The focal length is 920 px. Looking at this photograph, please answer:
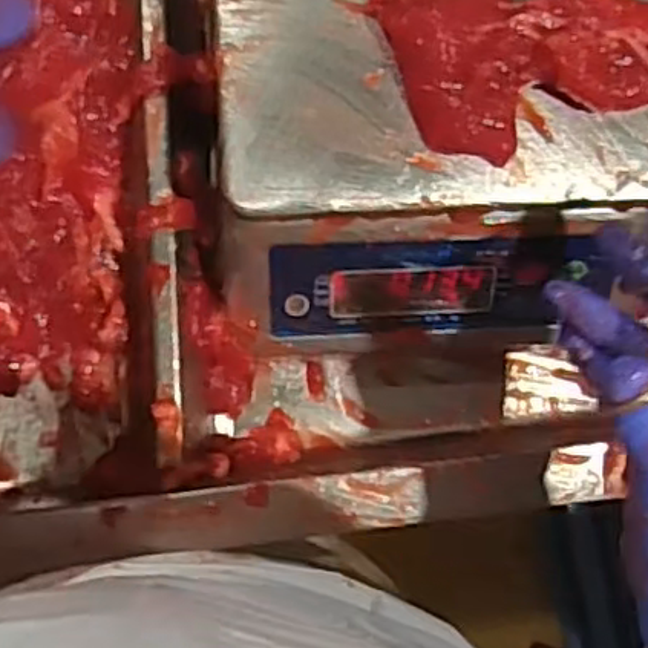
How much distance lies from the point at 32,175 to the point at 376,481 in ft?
0.843

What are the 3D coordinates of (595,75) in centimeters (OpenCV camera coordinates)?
(12.2, -11.2, 41.0)

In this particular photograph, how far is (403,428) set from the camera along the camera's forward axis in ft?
1.782

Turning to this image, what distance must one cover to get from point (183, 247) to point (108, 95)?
96 mm

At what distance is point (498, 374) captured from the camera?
0.546 m

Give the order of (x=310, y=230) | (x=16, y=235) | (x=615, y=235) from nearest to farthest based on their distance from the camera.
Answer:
(x=615, y=235) < (x=310, y=230) < (x=16, y=235)

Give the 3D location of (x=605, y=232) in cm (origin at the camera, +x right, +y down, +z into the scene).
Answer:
(12.8, -4.2, 41.4)

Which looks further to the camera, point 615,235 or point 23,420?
point 23,420

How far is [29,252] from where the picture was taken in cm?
52.3

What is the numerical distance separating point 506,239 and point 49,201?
257mm

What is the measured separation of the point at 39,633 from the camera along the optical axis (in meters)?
0.235

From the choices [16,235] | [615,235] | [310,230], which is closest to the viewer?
[615,235]

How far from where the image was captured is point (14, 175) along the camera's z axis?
512 mm

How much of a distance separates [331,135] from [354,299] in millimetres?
102

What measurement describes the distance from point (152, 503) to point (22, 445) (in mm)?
94

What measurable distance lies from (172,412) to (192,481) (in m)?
0.049

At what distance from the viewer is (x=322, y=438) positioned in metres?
0.540

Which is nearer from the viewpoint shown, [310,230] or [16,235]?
[310,230]

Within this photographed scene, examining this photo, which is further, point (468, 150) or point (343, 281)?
point (343, 281)

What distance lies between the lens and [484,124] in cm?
41.6

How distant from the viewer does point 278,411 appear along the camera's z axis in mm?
540

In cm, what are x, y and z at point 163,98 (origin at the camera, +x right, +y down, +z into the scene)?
(-8.5, -12.0, 48.6)

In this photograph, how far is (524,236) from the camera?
1.527 feet
